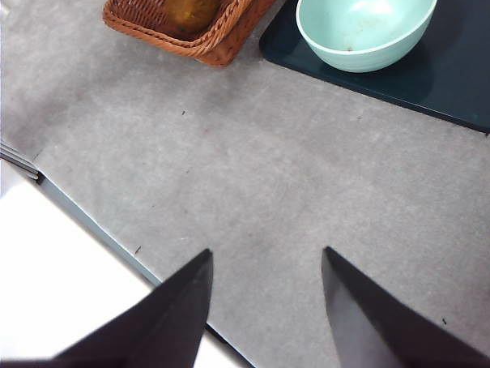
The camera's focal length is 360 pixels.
How far should you strafe to line up with the yellowish fruit located at column 192, row 3?
That's 83 mm left.
Distance from the jaw tips to the yellowish fruit located at column 192, row 3 along the approach axis?
354 mm ahead.
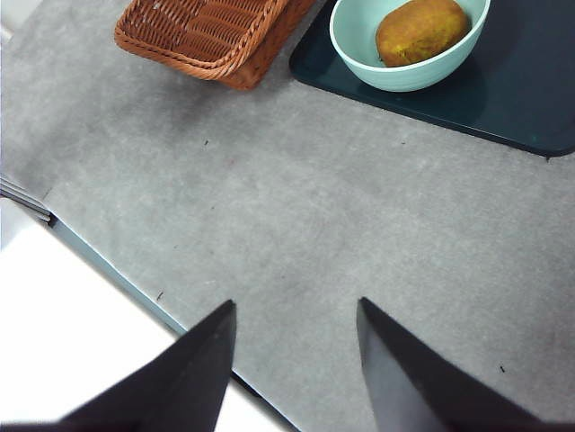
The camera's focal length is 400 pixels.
How far should you strafe to line up with the yellowish fruit located at column 422, row 30?
That's 97 mm right.
Distance from the jaw tips to the yellowish fruit located at column 422, row 30 along the approach axis?
235 mm ahead.
